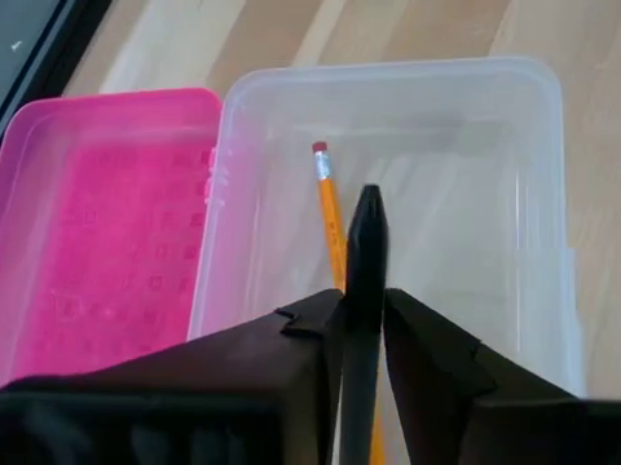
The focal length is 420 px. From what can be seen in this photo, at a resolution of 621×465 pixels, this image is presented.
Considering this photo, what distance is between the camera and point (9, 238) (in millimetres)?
223

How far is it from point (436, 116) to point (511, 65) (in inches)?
1.44

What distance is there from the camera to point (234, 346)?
62 millimetres

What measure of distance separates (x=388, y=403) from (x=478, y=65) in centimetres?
14.0

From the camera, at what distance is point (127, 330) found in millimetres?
213

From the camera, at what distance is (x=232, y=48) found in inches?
9.50

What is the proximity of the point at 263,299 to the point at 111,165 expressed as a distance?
0.125 meters

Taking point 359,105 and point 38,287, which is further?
point 38,287

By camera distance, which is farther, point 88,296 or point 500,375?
point 88,296

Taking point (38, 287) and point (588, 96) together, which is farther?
point (38, 287)

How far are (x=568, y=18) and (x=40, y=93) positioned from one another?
29.8cm

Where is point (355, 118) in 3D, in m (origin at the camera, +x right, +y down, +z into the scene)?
(0.021, -0.054, 0.197)

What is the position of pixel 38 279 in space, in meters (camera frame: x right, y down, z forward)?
(-0.150, 0.026, 0.229)

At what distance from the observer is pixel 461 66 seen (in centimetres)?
16.5

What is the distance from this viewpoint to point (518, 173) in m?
0.180

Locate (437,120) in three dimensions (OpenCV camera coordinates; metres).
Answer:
(0.057, -0.050, 0.188)

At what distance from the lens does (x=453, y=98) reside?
0.175 m

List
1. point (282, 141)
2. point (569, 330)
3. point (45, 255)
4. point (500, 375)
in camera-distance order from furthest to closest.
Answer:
point (45, 255) → point (282, 141) → point (569, 330) → point (500, 375)

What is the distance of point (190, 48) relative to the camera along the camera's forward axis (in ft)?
0.820

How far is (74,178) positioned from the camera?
24.4cm

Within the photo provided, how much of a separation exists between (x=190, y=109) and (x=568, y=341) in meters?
0.199

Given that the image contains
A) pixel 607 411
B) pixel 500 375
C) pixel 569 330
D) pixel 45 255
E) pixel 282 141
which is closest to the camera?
pixel 607 411

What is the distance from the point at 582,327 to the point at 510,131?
85 millimetres
